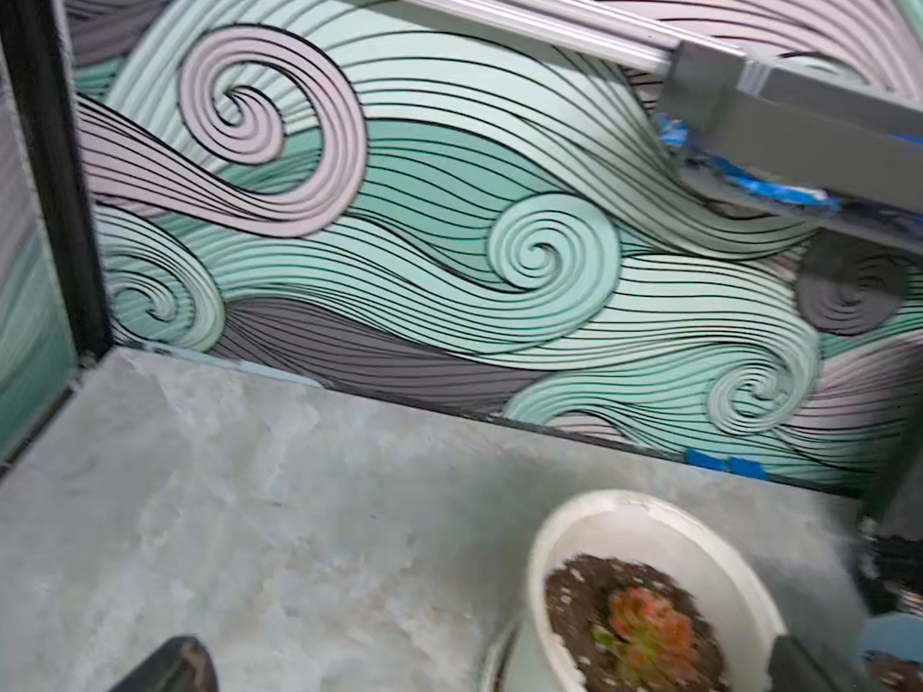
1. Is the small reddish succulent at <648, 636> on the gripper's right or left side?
right
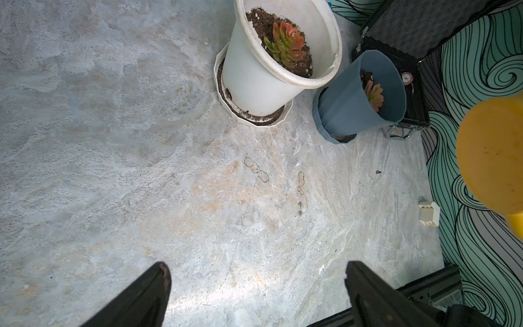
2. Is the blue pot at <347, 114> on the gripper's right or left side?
right
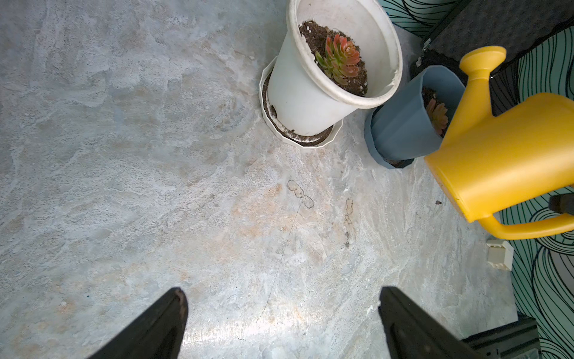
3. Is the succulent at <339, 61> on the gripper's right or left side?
right
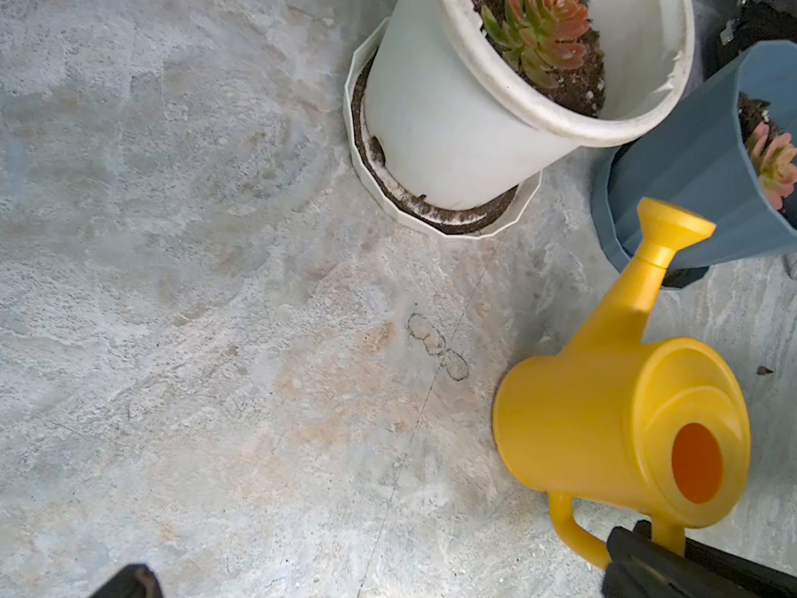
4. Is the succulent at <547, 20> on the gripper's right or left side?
right
